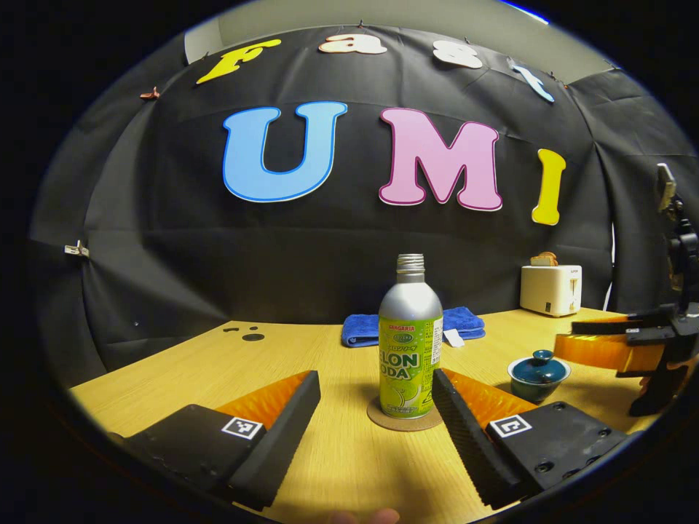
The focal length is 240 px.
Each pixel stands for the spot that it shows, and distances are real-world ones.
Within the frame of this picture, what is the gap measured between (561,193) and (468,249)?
0.476m

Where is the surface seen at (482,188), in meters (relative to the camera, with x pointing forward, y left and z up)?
(0.499, -0.335, 0.217)

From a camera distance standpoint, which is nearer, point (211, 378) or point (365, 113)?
point (211, 378)

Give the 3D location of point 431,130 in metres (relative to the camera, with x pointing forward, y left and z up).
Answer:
(0.466, -0.193, 0.373)

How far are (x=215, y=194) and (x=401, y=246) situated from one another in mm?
466

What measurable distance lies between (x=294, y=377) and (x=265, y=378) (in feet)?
0.703

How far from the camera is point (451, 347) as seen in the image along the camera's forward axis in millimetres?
380

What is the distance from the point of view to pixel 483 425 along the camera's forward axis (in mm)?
60

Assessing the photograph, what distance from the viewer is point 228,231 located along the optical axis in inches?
19.32

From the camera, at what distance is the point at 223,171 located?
459 mm

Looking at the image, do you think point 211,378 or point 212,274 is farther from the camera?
point 212,274

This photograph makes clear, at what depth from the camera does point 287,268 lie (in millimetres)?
517

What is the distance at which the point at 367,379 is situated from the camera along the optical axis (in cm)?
29.0

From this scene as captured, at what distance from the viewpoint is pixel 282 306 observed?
0.539 metres

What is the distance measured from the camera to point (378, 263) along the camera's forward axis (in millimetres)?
525

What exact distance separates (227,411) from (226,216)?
1.667 ft

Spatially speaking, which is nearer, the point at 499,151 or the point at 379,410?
the point at 379,410
